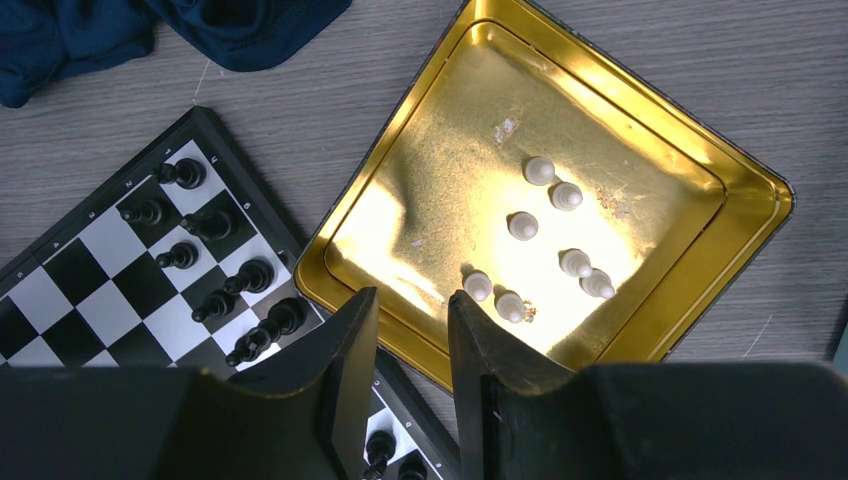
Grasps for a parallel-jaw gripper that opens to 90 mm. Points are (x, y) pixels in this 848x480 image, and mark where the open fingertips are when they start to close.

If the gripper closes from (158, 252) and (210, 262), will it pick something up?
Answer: Yes

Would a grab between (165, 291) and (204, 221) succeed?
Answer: No

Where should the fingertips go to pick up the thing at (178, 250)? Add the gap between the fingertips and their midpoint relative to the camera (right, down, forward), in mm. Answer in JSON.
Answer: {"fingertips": [[153, 252], [215, 262]], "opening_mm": 37, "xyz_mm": [-136, 7, 249]}

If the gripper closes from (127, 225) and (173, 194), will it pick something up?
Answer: Yes

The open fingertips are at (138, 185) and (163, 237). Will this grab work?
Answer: Yes

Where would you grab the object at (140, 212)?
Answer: [[139, 188], [161, 234]]

